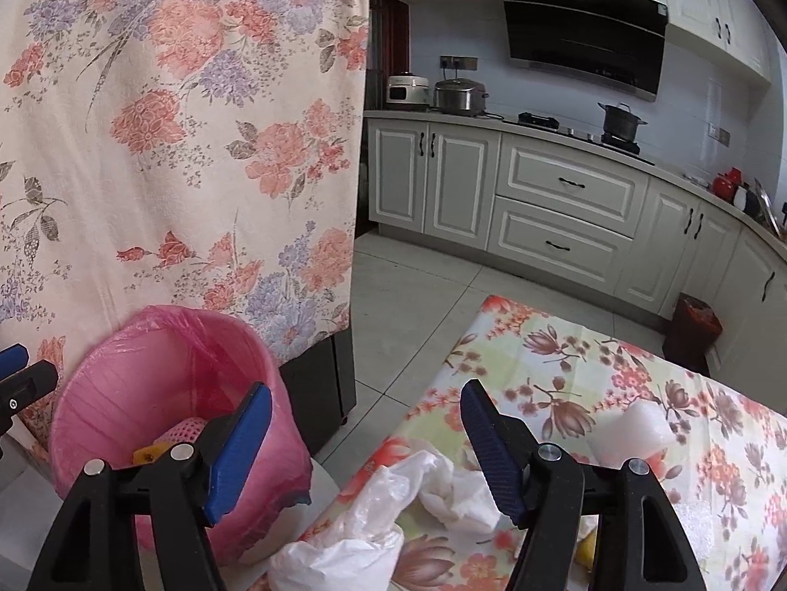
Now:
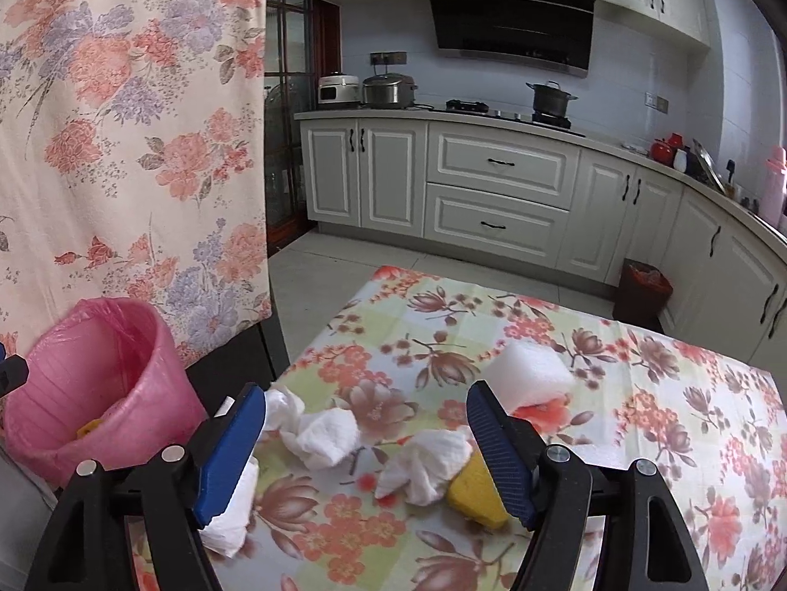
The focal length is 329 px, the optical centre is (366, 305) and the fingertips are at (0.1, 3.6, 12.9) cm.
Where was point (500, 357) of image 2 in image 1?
[621, 413]
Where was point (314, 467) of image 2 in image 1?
[457, 529]
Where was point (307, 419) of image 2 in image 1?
[462, 484]
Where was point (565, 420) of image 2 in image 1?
[662, 474]
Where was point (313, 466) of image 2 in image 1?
[456, 529]
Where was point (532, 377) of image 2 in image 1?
[653, 437]
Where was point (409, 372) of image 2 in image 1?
[534, 422]
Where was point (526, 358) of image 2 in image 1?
[650, 418]
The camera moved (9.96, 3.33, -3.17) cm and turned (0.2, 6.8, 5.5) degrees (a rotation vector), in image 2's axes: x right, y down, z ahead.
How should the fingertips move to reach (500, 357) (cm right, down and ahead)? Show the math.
In image 1: (621, 413)
Lens distortion: too large to triangulate
Estimated depth ≈ 27.7 cm
Right of the camera ≈ 12.1 cm
Down from the camera ≈ 4.7 cm
Offset = (right, down, depth) - fingertips = (12.1, 4.7, 27.7) - (0.1, 3.6, 12.9) = (12.0, 1.1, 14.8) cm
Between the fingers? no
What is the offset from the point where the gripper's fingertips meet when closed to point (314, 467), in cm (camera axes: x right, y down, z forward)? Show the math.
In image 1: (457, 529)
Lens distortion: too large to triangulate
Estimated depth ≈ 22.9 cm
Right of the camera ≈ -4.0 cm
Down from the camera ≈ 12.5 cm
Offset = (right, down, depth) - fingertips = (-4.0, 12.5, 22.9) - (0.1, 3.6, 12.9) = (-4.1, 8.9, 10.0) cm
Between the fingers? no
